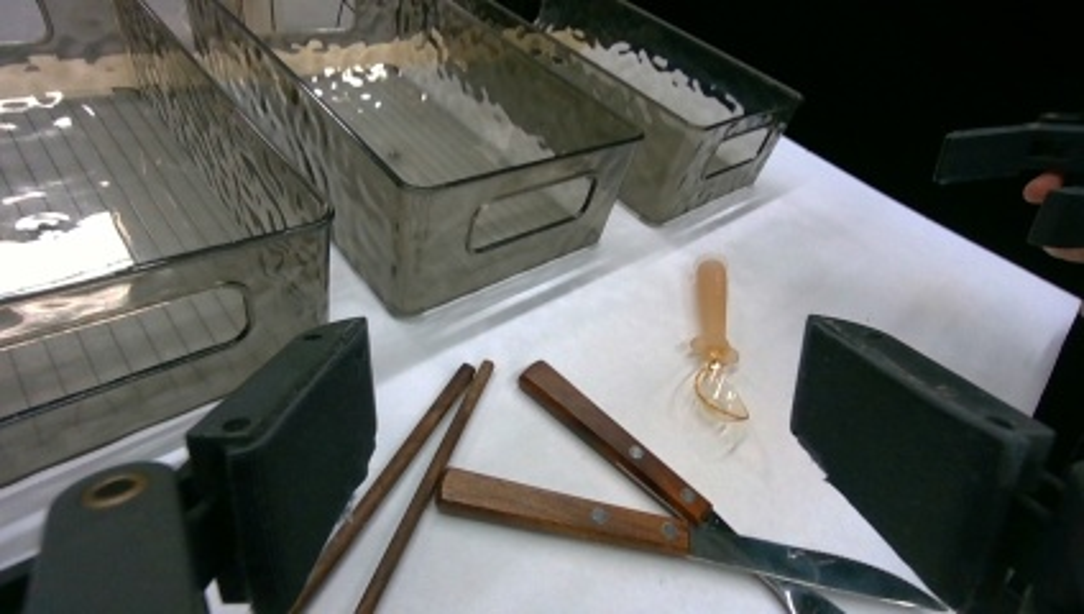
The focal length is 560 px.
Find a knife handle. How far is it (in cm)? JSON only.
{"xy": [543, 385], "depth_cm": 24.7}
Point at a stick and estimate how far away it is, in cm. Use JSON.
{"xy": [382, 576], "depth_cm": 18.3}
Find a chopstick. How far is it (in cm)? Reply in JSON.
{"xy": [407, 448], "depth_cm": 21.6}
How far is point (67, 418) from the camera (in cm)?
17.2
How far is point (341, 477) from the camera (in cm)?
8.4
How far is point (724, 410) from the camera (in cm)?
27.5
